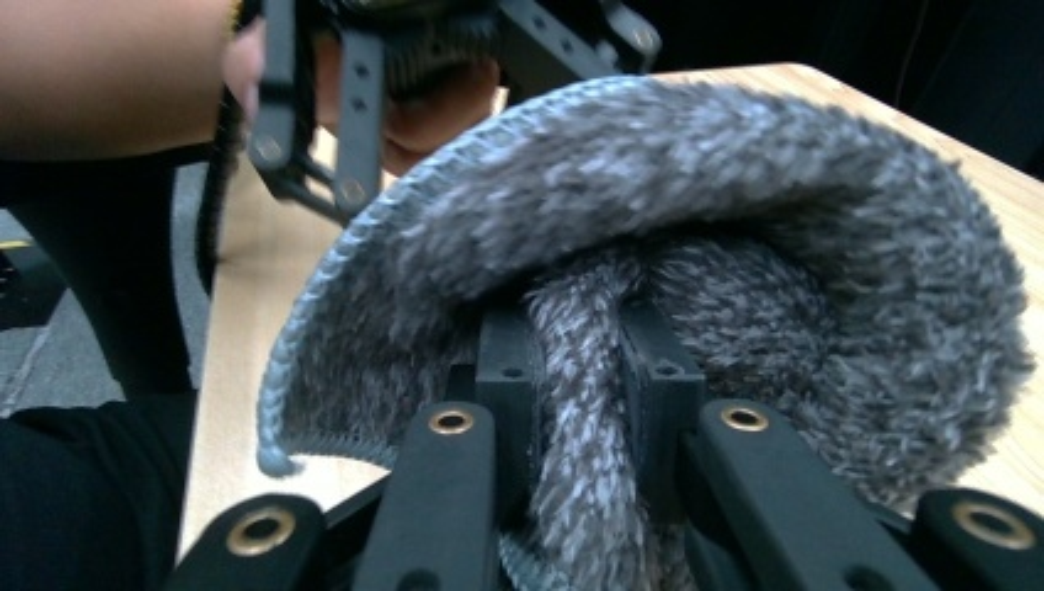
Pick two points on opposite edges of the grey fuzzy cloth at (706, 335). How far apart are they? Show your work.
True size ≈ 11.0 cm
Opposite edges: (286, 326), (1022, 343)
Apparent size = √((1022 - 286)² + (343 - 326)²) = 736 px
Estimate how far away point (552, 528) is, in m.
0.071
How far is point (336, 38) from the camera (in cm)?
15.8
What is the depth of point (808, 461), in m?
0.059
